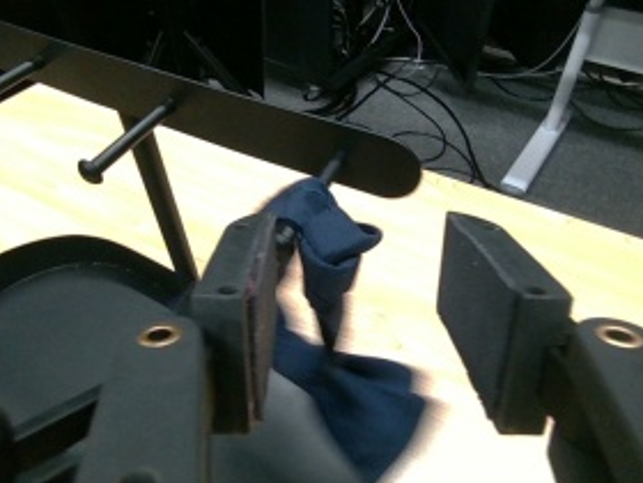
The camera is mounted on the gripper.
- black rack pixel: (180, 100)
